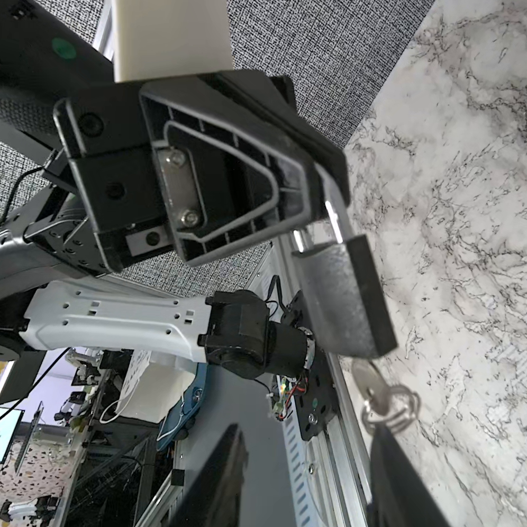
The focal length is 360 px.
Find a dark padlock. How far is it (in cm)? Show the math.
Pixel: (353, 330)
Opposite edges: (329, 244), (361, 357)
Apparent size = √((361 − 329)² + (357 − 244)²) = 117 px
Physical size ≈ 2.8 cm
Distance from the camera = focal length × physical size / apparent size = 360 × 2.8 / 117 = 8.6 cm
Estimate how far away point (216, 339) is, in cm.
40.2
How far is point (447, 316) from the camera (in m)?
0.327
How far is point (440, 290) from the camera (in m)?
0.344
